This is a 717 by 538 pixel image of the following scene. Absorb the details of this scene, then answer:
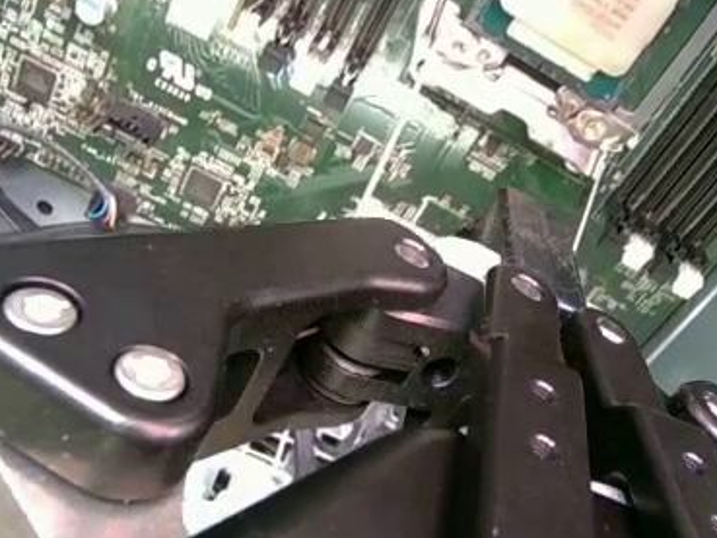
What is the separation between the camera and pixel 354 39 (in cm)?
22.8

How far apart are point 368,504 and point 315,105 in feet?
0.612

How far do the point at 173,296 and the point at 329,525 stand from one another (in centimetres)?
3.0

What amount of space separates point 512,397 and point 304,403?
0.108 ft

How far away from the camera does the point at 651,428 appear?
0.093 meters

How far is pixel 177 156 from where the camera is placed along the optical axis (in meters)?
0.261

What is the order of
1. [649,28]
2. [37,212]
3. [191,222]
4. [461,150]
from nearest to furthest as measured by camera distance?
[649,28] → [461,150] → [191,222] → [37,212]

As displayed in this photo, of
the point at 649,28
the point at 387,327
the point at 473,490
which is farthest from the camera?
the point at 649,28

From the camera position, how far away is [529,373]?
9.5 cm

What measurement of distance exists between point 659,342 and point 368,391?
0.186 meters

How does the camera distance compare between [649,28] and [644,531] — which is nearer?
[644,531]

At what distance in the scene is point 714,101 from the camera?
219 millimetres

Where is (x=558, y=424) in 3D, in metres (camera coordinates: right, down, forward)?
(0.023, 0.018, 0.086)

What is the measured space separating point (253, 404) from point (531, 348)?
0.037m

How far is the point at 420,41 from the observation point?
22.6 centimetres

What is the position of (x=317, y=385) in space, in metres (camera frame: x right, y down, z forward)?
(-0.006, 0.017, 0.111)

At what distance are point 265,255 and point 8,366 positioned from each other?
1.44 inches

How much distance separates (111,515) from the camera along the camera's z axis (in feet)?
0.237

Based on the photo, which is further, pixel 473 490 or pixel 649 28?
pixel 649 28

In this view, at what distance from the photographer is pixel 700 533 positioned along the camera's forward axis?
76mm

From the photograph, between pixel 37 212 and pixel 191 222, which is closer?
pixel 191 222

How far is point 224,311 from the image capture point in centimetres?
8.6

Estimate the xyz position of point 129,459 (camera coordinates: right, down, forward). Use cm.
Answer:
(-2.0, 1.7, 6.9)
